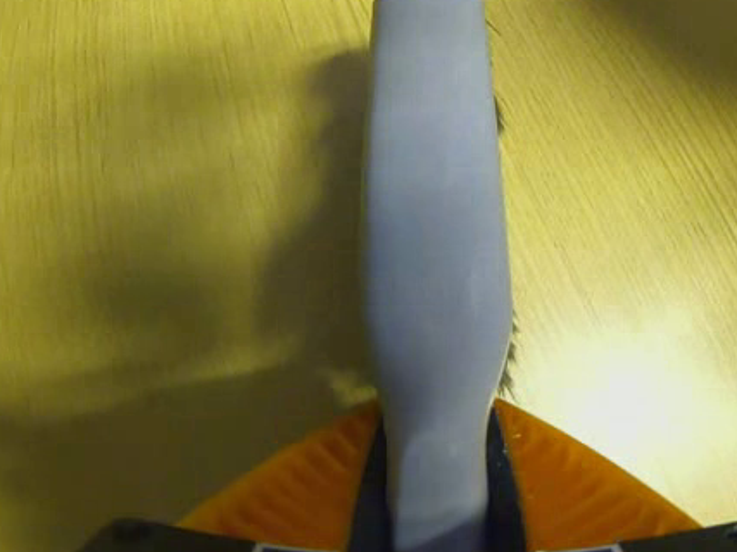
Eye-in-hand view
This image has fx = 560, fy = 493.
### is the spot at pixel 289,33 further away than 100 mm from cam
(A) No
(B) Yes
(B) Yes

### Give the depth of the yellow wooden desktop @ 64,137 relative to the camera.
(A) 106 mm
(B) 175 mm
(B) 175 mm

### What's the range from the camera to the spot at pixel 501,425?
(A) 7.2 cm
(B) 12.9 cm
(B) 12.9 cm

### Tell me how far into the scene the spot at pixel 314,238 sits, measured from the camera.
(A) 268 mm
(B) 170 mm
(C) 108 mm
(B) 170 mm

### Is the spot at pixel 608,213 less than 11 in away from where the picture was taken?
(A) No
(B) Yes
(B) Yes

